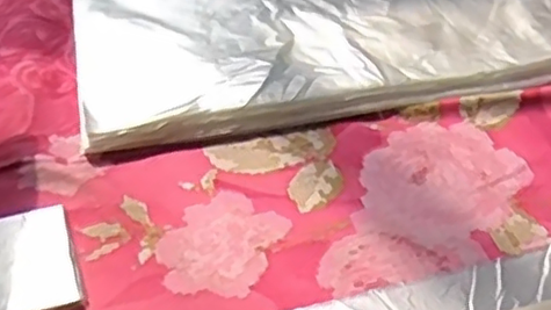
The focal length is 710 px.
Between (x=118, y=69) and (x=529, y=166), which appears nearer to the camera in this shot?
(x=529, y=166)

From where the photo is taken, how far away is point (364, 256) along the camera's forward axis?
45.7 centimetres

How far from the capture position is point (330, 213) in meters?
0.485

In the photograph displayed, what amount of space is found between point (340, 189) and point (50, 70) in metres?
0.256

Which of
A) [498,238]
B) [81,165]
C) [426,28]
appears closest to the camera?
[498,238]

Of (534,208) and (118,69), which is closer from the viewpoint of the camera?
(534,208)

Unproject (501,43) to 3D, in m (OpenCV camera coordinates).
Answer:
(0.194, -0.096, 0.591)

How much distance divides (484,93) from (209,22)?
0.791ft

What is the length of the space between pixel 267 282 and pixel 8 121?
0.237 metres

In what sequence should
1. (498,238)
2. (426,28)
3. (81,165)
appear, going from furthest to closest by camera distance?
(426,28), (81,165), (498,238)

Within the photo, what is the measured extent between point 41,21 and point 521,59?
16.04 inches

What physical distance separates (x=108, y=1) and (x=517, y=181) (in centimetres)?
38.0

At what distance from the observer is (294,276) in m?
0.449

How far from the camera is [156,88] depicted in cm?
55.5

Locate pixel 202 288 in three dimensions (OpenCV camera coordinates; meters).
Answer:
(-0.044, 0.082, 0.446)

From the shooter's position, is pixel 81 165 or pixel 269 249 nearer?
pixel 269 249

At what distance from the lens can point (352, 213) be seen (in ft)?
1.586

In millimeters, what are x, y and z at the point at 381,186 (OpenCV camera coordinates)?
(75, 22, 500)

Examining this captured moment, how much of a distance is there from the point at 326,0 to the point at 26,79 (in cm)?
25.8

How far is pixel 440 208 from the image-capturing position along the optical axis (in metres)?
0.481

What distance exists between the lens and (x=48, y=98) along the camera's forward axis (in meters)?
0.566

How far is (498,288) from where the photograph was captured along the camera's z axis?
0.432 m

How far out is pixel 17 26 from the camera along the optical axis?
0.631m
